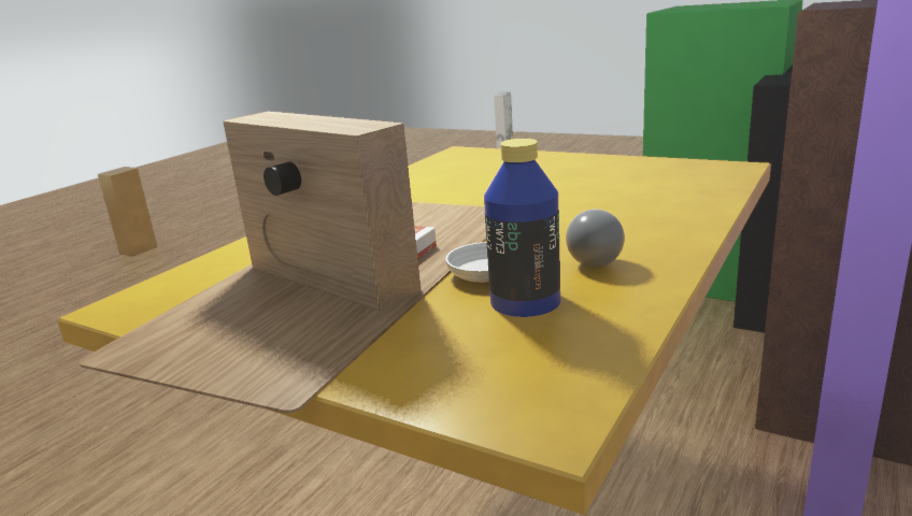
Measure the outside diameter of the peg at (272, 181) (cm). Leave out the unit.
2.7
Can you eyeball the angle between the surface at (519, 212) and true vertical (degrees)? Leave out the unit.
0
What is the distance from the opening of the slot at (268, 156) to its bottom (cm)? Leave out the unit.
0.8
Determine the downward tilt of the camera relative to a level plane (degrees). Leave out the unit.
22
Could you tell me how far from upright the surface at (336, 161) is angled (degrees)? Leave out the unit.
0
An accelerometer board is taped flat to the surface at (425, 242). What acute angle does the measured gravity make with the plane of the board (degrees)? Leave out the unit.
1
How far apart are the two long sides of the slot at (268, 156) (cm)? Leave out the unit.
0.8
